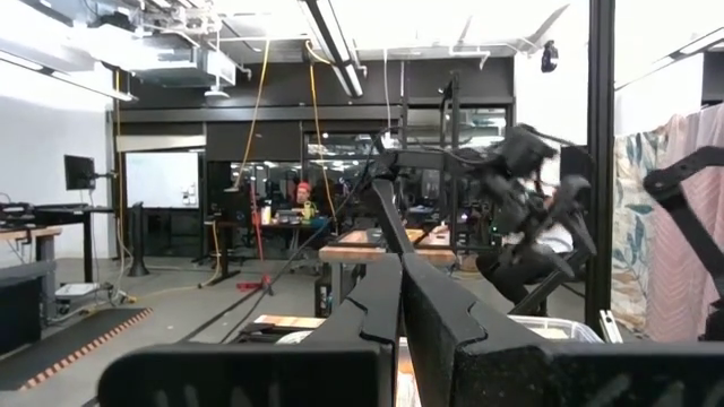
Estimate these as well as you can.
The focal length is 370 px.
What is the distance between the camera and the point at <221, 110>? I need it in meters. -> About 4.778 meters from the camera.
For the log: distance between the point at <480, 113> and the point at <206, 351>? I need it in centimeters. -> Roughly 498.7 centimeters.
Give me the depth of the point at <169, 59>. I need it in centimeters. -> Estimated at 403.2 centimeters.
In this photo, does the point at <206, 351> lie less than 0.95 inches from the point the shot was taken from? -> no
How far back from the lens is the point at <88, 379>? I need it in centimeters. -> 221.2 centimeters.
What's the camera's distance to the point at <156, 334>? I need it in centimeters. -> Looks like 291.7 centimeters.
